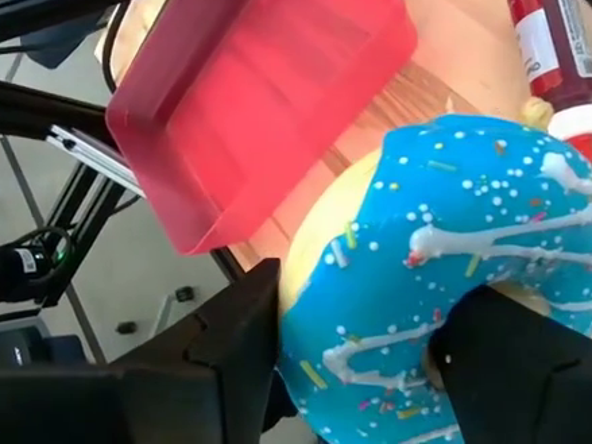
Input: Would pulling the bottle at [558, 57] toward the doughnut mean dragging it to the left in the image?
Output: yes
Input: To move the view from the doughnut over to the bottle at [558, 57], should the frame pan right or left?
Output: right
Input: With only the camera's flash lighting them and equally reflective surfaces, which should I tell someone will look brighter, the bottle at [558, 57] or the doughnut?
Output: the doughnut
